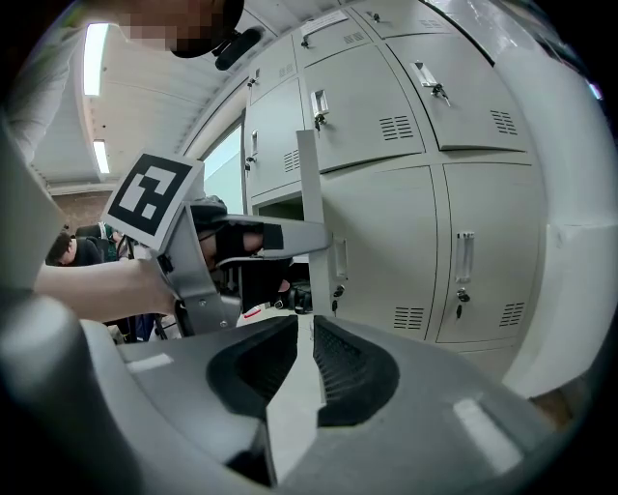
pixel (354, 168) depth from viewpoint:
12.6 in
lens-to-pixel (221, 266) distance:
4.1 in
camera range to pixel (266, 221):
4.2 in
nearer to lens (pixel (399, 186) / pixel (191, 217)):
Pixel (191, 217)
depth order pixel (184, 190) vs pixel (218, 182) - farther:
Pixel (218, 182)
